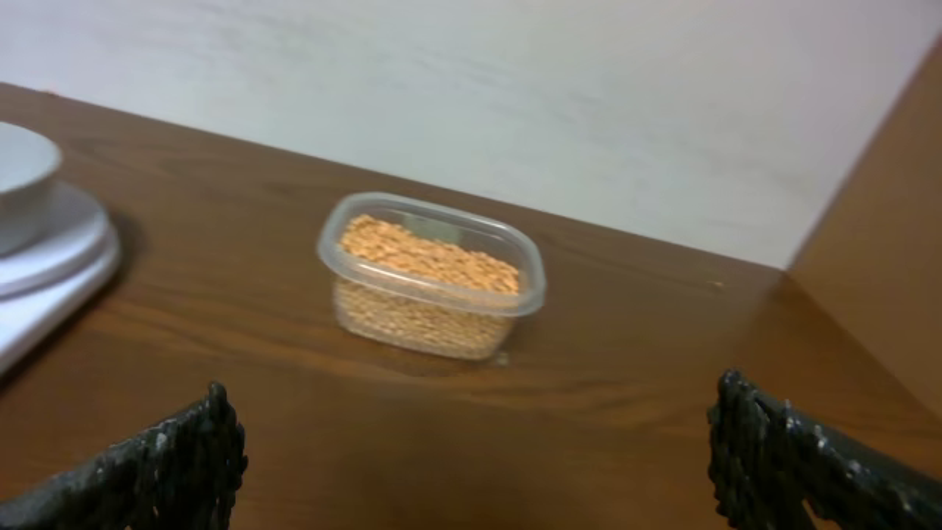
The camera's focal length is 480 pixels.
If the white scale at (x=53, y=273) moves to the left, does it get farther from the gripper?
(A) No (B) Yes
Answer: B
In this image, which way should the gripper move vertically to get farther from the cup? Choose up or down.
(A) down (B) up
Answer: A
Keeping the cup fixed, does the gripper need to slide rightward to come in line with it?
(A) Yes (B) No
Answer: B
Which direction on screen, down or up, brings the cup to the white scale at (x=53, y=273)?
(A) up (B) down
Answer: B
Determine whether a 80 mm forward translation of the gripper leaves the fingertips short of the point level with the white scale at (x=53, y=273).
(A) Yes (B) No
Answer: A
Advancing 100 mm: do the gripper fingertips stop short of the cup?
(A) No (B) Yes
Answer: B
